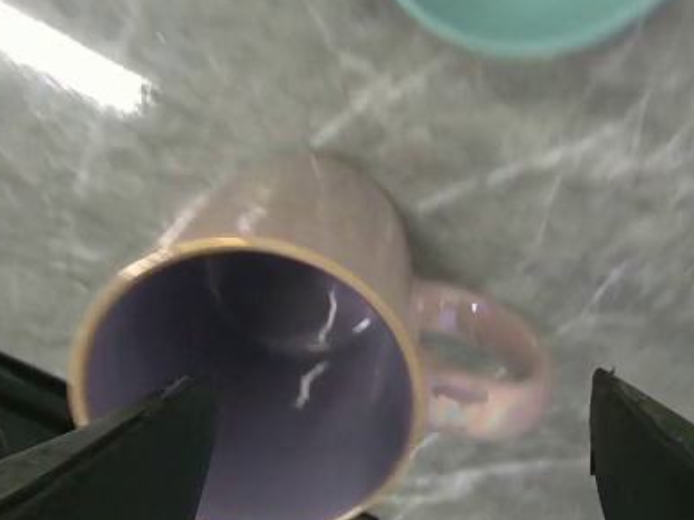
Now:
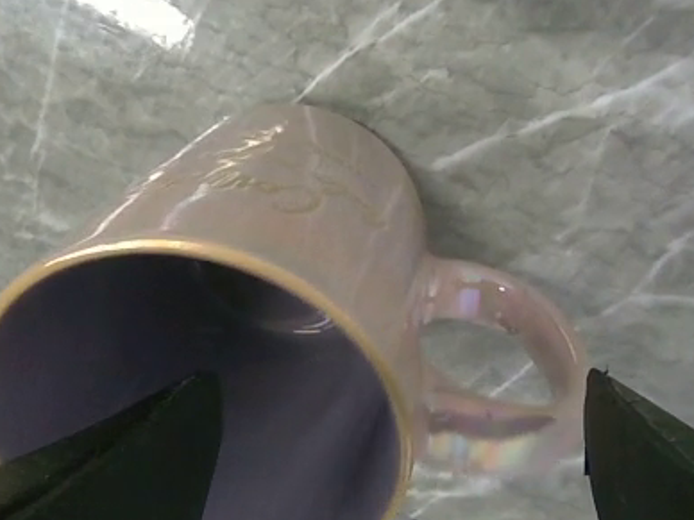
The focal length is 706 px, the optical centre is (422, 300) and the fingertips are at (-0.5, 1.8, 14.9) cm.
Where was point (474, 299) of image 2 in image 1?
[452, 316]
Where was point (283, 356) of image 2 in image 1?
[285, 366]
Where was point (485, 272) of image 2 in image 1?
[462, 293]
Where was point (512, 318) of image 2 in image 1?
[484, 332]
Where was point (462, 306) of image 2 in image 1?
[442, 322]
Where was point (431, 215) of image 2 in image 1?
[414, 248]
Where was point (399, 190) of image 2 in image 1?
[393, 223]
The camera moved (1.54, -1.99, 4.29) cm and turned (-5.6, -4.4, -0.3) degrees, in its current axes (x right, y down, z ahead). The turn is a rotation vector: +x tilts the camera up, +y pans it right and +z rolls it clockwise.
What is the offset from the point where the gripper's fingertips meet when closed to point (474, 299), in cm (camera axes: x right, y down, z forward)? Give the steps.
Match in image 1: (452, 316)
Lens distortion: small
With the camera's turn undone = (452, 316) rotated by (5.6, 4.4, 0.3) degrees = (507, 247)
Shift in y = 247 − 299 = -52 px
Pixels from centre = 247 − 300 = -53 px
Depth = (focal length × move down − pixels from centre × move ahead) / shift = (706 × (-1.99) − (-53) × 4.29) / (-52) = (-1404.94 − (-227.37)) / (-52) = -1177.57 / (-52) = 22.6 cm
Right of the camera = (x − centre x) × depth / focal length = (474 − 422) × 22.6 / 706 = 1.7 cm
Down from the camera = (y − centre y) × depth / focal length = (299 − 300) × 22.6 / 706 = 0.0 cm
Offset = (right, down, depth) − fingertips = (1.7, 0.0, 22.6) − (-0.5, 1.8, 14.9) = (2.2, -1.8, 7.7) cm
Is that point where the fingertips would close? no
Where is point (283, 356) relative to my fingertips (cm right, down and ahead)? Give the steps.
Match in image 1: (285, 366)
Lens distortion: small
With the camera's turn undone = (285, 366) rotated by (5.6, 4.4, 0.3) degrees = (341, 296)
Shift in y = 296 − 356 = -60 px
Pixels from centre = 296 − 300 = -4 px
Depth = (focal length × move down − pixels from centre × move ahead) / shift = (706 × (-1.99) − (-4) × 4.29) / (-60) = (-1404.94 − (-17.16)) / (-60) = -1387.78 / (-60) = 23.1 cm
Right of the camera = (x − centre x) × depth / focal length = (283 − 422) × 23.1 / 706 = -4.5 cm
Down from the camera = (y − centre y) × depth / focal length = (356 − 300) × 23.1 / 706 = 1.8 cm
Offset = (right, down, depth) − fingertips = (-4.5, 1.8, 23.1) − (-0.5, 1.8, 14.9) = (-4.0, 0.0, 8.2) cm
Is that point where the fingertips would close? no
